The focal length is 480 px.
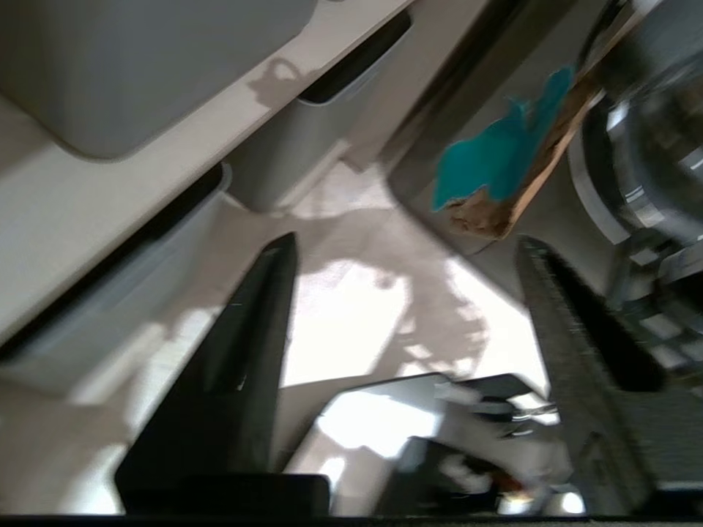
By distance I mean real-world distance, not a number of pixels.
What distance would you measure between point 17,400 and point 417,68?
0.697 m

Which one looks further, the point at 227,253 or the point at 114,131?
the point at 227,253

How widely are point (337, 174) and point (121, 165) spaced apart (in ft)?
2.080

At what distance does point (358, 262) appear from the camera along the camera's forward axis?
34.82 inches

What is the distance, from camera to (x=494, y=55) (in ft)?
2.089

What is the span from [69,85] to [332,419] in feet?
1.254

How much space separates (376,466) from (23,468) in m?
0.427

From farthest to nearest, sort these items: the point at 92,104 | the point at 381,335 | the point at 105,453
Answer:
the point at 381,335 → the point at 105,453 → the point at 92,104

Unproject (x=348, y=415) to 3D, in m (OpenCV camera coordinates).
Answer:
(-0.004, 0.163, 0.514)

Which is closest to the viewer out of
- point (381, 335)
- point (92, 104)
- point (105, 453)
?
point (92, 104)

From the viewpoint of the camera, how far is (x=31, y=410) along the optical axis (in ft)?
1.975

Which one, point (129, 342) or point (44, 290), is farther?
point (129, 342)

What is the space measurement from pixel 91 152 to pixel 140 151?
0.031 m

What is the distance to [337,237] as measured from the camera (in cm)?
88.7

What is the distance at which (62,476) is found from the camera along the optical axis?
603 mm

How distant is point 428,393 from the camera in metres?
0.561

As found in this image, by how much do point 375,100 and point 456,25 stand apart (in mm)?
188

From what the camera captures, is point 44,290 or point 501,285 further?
point 501,285

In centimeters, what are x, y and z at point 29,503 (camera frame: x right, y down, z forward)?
(-38.4, 28.8, 57.9)

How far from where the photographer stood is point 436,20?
0.642 meters

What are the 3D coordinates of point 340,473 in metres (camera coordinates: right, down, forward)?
(-0.011, 0.216, 0.490)

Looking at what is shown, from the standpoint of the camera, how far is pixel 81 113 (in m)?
0.282

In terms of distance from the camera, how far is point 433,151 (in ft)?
2.676
